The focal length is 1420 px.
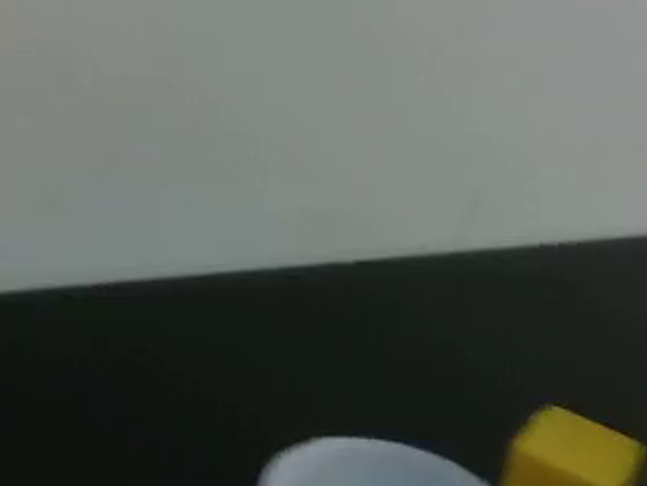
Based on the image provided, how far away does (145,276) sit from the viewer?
0.648 meters

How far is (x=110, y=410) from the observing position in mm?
547

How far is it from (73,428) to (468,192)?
10.36 inches

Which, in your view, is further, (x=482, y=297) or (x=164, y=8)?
(x=482, y=297)

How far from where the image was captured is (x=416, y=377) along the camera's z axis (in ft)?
1.991

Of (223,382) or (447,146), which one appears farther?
(447,146)

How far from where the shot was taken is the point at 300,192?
26.26 inches

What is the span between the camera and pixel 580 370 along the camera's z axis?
2.089 feet

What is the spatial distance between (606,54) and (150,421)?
30.8 cm

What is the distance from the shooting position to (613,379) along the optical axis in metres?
0.633

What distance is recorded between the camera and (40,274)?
0.625m

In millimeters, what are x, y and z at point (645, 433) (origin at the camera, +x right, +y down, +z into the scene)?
(133, 79, 598)

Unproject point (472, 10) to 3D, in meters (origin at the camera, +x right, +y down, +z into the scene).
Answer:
(0.068, -0.107, 0.660)

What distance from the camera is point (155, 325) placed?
0.609 m

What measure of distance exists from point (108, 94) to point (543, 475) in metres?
0.242

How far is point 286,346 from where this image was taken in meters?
0.611

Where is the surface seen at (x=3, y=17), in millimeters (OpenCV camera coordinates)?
(-127, -90, 561)

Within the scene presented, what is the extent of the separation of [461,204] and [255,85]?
14.0cm

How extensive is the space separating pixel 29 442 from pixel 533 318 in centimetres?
26.2

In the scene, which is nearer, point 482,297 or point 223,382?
point 223,382

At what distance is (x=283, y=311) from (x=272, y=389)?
6.7cm
